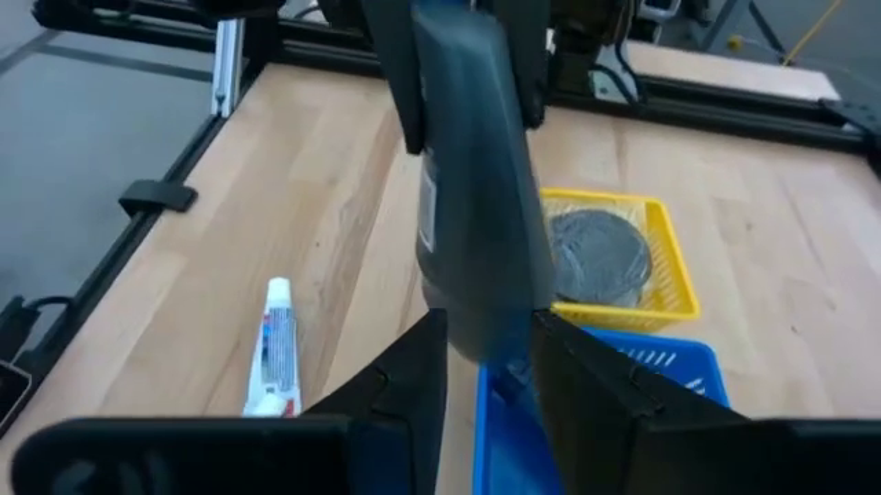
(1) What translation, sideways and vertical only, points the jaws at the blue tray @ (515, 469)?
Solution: 1.4 inches to the right, 6.9 inches down
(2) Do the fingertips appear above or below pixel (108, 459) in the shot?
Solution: above
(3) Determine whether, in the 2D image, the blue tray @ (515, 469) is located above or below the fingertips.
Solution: below
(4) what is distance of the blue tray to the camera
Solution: 11.2 inches
